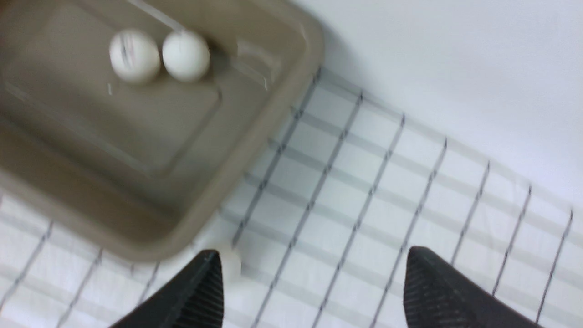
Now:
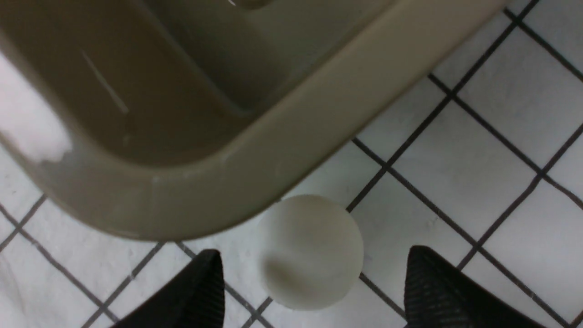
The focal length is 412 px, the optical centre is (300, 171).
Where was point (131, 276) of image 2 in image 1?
out of view
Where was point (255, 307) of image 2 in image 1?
out of view
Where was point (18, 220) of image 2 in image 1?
out of view
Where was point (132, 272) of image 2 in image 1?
out of view
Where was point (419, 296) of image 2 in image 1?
on the gripper
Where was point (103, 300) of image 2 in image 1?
out of view
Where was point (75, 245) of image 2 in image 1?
out of view
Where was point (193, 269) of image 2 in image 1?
on the gripper
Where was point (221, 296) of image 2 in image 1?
on the gripper
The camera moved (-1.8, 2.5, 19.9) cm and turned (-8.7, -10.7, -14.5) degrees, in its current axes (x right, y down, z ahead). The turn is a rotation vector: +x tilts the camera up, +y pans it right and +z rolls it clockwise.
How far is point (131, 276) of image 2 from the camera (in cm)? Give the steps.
In image 1: out of view, so can't triangulate
Depth ≈ 16.7 cm
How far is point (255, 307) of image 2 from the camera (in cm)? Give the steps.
In image 1: out of view, so can't triangulate
Depth ≈ 16.5 cm
